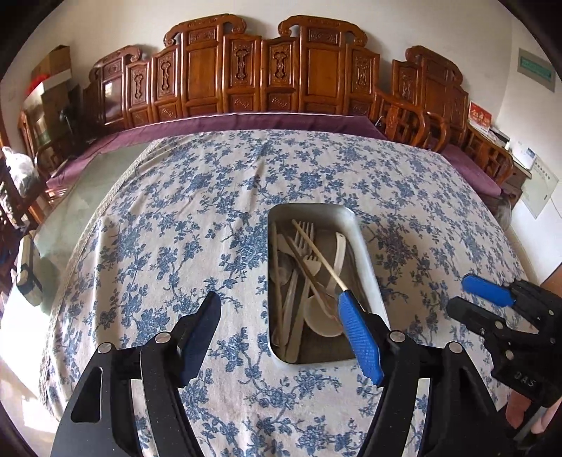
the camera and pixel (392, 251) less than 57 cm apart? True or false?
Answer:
true
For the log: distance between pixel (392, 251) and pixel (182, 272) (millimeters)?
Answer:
Somewhere around 323 mm.
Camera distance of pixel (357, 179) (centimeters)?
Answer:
That's 44.4 cm.
